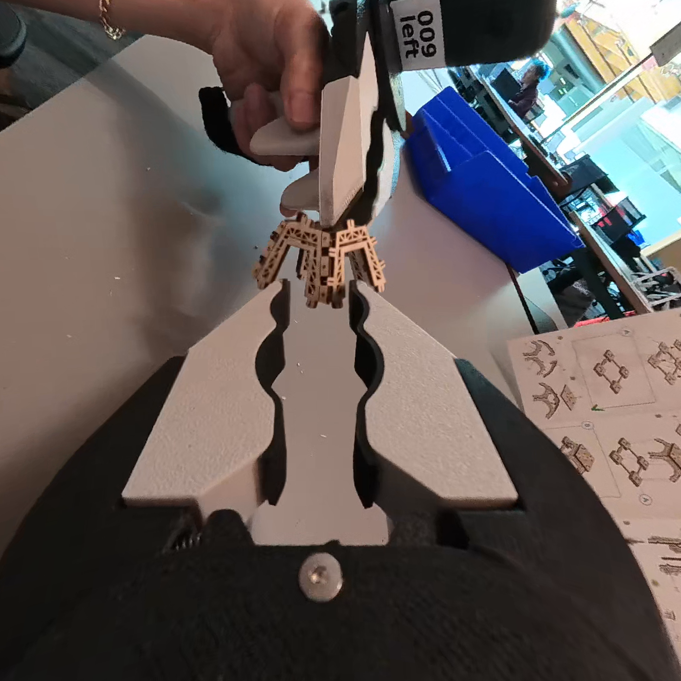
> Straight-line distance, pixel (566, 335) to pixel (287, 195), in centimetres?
32.7
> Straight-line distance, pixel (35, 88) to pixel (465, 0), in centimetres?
137.5
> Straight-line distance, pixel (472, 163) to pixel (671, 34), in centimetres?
337.1
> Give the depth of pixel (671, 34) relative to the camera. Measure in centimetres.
248.7
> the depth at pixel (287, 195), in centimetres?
20.3
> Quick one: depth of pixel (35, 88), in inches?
39.0
